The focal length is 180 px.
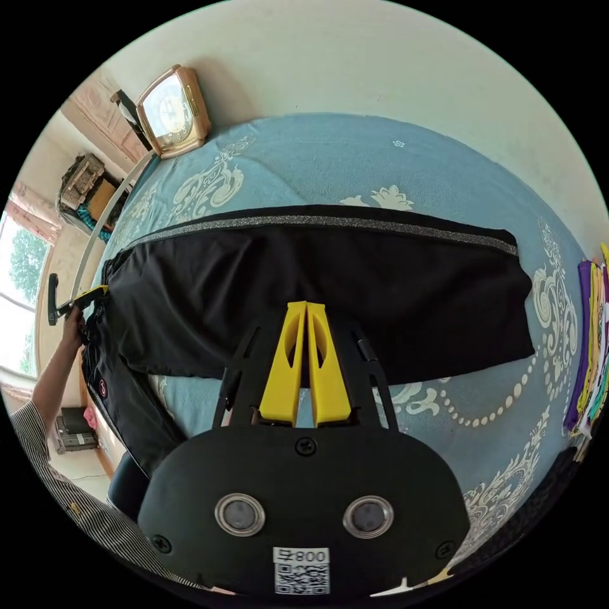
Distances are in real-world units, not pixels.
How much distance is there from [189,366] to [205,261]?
162 millimetres

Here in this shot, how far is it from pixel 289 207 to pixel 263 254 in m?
0.078

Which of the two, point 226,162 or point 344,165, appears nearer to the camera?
point 344,165

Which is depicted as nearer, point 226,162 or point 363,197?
point 363,197

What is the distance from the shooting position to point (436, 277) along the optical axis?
0.543 ft

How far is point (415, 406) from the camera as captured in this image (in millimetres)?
151

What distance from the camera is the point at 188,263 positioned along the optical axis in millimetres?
261

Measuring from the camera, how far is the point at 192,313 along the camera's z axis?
237 mm

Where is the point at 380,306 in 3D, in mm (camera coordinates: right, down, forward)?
(81, -5, 175)

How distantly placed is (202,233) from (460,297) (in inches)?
15.05

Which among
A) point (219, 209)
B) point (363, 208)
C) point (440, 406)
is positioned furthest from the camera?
point (219, 209)

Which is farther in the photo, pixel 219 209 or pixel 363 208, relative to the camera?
pixel 219 209

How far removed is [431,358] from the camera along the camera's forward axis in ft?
0.508

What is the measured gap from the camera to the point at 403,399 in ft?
0.513

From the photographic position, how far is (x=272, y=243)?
0.710 feet

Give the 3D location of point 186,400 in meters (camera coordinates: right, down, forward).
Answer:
(-0.178, 0.137, 0.219)

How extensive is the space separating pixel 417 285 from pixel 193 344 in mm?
301

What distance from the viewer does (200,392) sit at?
0.215 meters

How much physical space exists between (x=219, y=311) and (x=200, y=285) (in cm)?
6.2

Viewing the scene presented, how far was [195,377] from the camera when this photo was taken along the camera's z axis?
0.222 metres

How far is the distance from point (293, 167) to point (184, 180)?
1.162 feet

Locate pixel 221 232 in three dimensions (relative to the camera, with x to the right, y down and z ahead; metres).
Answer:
(-0.126, -0.123, 0.247)

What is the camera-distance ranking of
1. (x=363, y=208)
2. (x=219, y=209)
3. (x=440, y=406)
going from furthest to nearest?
(x=219, y=209) → (x=363, y=208) → (x=440, y=406)
